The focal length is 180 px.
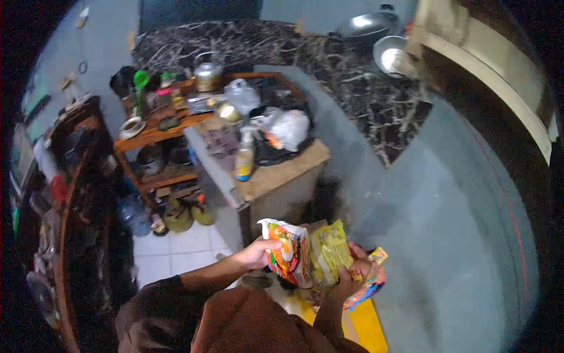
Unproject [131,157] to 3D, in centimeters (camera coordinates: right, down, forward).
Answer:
(-127.5, -19.9, 106.5)

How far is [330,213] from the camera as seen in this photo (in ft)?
4.26

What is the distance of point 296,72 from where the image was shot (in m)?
1.41

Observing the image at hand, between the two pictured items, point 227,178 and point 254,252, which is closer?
point 254,252

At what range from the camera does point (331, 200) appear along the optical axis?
4.098 ft

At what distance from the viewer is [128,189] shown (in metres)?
1.17

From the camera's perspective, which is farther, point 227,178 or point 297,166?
point 297,166

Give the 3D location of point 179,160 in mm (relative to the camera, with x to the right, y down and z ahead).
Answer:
(-846, -169, 1236)

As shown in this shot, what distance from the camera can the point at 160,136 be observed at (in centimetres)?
96.8

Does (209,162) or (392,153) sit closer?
(209,162)

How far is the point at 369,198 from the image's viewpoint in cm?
86.7

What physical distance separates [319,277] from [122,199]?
5.891 ft

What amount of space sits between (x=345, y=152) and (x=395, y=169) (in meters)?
0.38

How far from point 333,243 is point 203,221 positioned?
4.621 ft

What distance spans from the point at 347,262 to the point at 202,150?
1.942 ft

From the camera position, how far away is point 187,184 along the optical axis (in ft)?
4.25

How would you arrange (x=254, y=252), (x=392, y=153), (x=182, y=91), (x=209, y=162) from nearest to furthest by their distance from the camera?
(x=254, y=252) → (x=209, y=162) → (x=392, y=153) → (x=182, y=91)

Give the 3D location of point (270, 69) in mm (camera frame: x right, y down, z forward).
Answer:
(-156, -1048, 1442)

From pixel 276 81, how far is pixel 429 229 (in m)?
1.58

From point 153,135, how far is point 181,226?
813 millimetres

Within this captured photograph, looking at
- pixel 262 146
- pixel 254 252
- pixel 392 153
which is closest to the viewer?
pixel 254 252

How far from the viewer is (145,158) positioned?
1.14m

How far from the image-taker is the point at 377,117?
2.503ft
